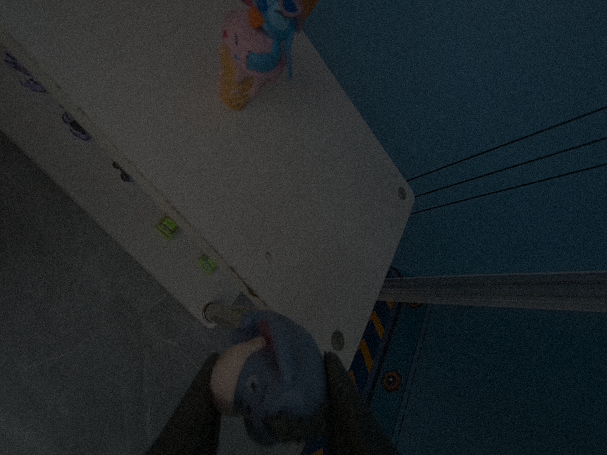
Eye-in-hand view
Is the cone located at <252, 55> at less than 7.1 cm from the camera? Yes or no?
No.
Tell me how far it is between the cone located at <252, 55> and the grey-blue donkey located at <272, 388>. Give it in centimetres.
13.7
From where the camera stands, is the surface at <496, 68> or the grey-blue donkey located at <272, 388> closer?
grey-blue donkey located at <272, 388>
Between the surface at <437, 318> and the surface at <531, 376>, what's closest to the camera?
surface at <531, 376>
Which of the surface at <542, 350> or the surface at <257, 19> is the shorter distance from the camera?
surface at <257, 19>
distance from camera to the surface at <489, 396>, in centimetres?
46.8
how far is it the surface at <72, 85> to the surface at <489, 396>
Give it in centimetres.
63.8
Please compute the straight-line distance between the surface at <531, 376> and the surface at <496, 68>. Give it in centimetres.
43.7
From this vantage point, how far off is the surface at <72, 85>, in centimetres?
11.4
